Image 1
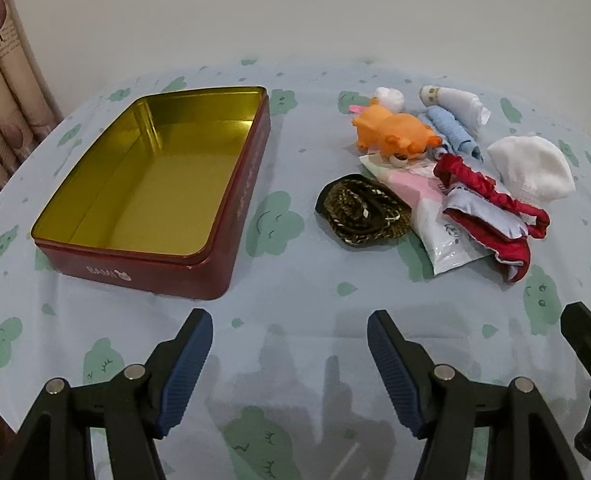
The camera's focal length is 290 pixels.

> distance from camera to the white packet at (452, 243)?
About 198 mm.
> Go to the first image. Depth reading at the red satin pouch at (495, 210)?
Roughly 181 mm from the viewpoint.
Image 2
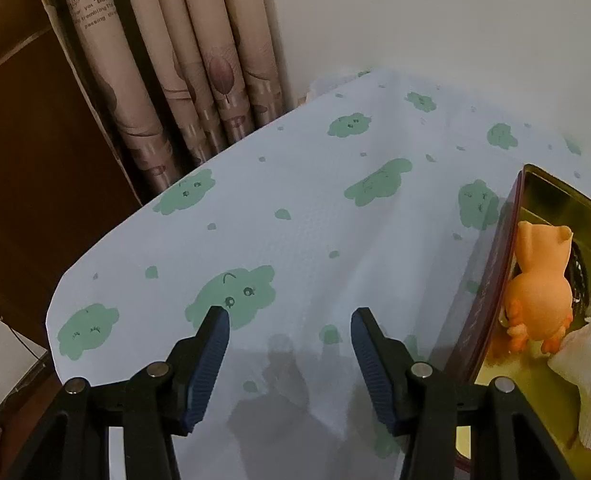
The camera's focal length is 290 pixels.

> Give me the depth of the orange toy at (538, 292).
It's 126 mm away.
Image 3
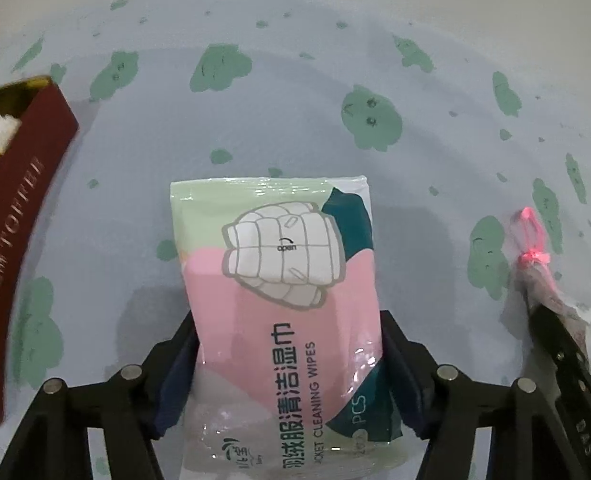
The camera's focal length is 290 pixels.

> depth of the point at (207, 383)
Approximately 85 mm.
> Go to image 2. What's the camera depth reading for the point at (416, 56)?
About 384 mm.
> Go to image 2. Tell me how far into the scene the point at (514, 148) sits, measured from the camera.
Roughly 276 mm.
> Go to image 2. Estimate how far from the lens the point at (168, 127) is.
Roughly 541 mm.
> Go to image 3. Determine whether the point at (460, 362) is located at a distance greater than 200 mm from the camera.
no
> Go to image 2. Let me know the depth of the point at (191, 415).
66 mm or so.
